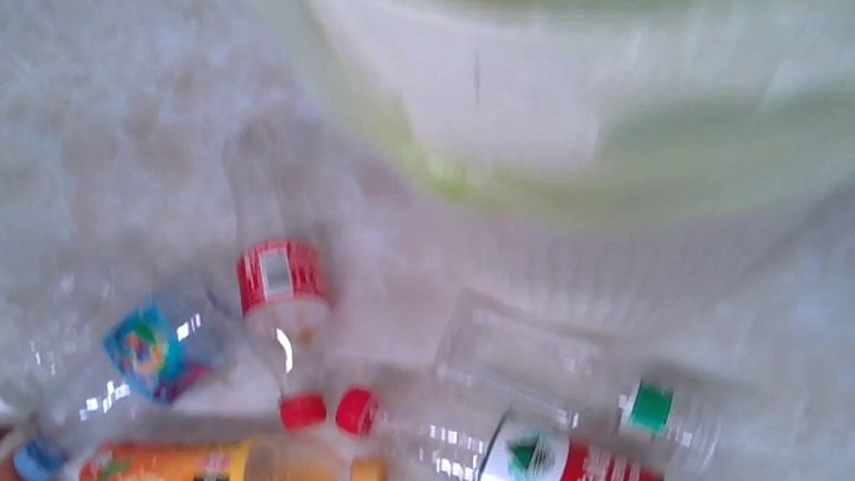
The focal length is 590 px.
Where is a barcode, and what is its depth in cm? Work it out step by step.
Pixel: (274, 264)
Opposite edges: (272, 252), (278, 294)
Size in the image = √((278 − 272)² + (294 − 252)²) = 42 px
Actual size ≈ 3.1 cm
Depth = focal length × actual size / size in the image = 590 × 3.1 / 42 = 43.5 cm
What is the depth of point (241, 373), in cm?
45.2
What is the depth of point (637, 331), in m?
0.348
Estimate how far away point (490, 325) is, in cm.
37.3
